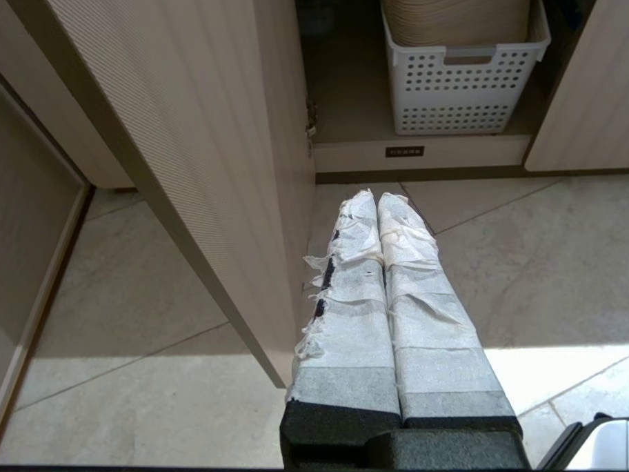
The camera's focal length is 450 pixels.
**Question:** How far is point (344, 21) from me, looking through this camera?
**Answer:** Looks like 109.4 cm.

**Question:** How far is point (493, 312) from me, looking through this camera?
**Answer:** Looks like 75.0 cm.

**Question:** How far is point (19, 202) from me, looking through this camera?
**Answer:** Looks like 78.2 cm.

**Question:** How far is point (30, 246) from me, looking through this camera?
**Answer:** Looks like 80.5 cm.

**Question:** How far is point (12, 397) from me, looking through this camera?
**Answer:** Looks like 74.7 cm.

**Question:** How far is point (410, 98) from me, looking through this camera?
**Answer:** Looks like 80.2 cm.

